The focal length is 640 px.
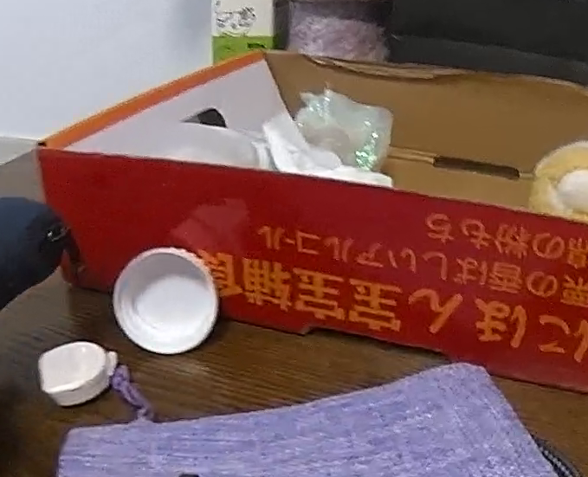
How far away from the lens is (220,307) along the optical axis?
0.871 ft

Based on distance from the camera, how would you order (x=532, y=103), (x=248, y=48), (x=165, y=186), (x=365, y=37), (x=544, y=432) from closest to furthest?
1. (x=544, y=432)
2. (x=165, y=186)
3. (x=532, y=103)
4. (x=365, y=37)
5. (x=248, y=48)

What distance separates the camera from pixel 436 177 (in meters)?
0.409

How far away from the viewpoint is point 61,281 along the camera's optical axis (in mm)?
310

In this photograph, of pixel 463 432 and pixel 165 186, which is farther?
pixel 165 186

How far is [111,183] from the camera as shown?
0.851 ft

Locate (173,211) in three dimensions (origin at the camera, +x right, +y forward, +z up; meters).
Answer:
(-0.048, 0.251, 0.011)

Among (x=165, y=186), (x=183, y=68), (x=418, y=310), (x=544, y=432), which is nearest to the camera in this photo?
(x=544, y=432)

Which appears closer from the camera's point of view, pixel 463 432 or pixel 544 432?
pixel 463 432

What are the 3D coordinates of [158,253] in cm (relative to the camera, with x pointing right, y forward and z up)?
(-5.2, 24.4, -0.5)

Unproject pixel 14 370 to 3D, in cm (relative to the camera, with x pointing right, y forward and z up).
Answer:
(-11.8, 24.7, -5.0)

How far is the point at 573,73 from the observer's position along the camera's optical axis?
20.12 inches

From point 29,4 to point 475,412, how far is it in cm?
105.9

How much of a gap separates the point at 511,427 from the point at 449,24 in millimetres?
464

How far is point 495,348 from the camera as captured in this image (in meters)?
0.219

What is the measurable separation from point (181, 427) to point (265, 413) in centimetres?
3.0

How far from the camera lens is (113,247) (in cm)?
27.6

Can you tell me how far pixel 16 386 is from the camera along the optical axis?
0.237 metres

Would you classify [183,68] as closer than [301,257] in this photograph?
No

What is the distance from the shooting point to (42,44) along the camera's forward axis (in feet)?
3.299

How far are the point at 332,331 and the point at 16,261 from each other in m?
0.127

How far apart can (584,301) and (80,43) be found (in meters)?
0.939

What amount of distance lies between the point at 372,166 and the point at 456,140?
0.310 ft
